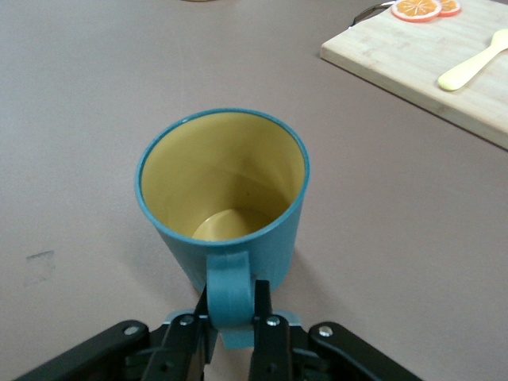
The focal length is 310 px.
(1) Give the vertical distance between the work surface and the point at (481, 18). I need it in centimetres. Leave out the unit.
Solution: 1.6
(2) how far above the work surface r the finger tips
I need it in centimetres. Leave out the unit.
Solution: 3.9
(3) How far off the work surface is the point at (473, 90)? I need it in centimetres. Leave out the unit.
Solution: 1.6
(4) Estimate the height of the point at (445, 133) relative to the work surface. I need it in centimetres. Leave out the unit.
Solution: 0.0
